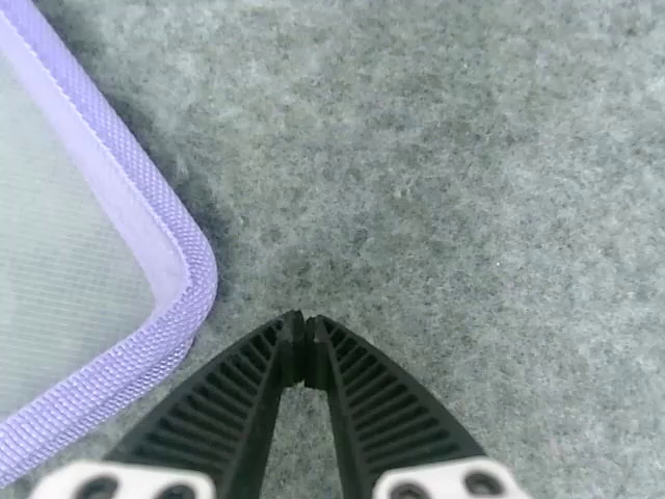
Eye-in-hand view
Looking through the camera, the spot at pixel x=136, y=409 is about 0.13 m away.
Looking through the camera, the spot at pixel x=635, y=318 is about 0.14 m away.
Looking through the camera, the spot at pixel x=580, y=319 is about 0.14 m away.
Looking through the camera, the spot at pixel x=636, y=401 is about 0.14 m away.
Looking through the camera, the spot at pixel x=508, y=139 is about 0.15 m away.
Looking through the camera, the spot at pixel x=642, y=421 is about 0.14 m away.
